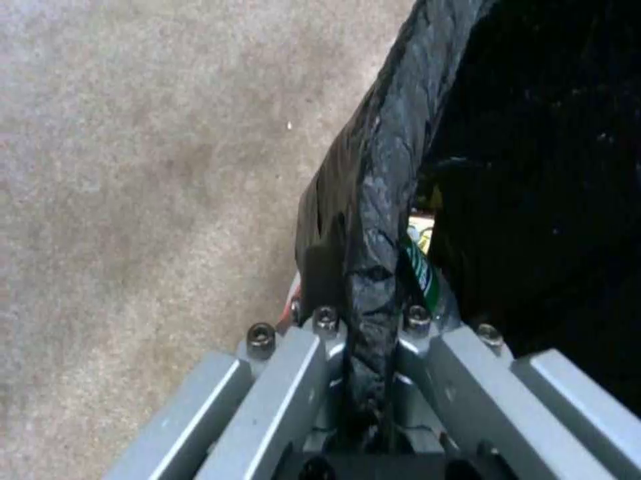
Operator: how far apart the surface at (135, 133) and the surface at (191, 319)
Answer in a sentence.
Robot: Measured point to point, the surface at (135, 133) and the surface at (191, 319) are 144 mm apart.
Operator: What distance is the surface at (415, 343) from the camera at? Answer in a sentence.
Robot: The image puts the surface at (415, 343) at a depth of 93 mm.
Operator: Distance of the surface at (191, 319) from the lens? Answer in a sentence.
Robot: The surface at (191, 319) is at a depth of 296 mm.
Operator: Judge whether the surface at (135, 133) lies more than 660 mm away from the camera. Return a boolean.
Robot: false
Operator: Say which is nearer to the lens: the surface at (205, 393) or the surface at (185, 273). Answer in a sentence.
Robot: When the surface at (205, 393) and the surface at (185, 273) are compared by distance to the camera, the closer is the surface at (205, 393).
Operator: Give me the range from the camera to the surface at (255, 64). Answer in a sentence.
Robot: The scene depth at the surface at (255, 64) is 362 mm.
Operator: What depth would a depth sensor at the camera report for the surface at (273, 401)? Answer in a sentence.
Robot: The depth of the surface at (273, 401) is 68 mm.
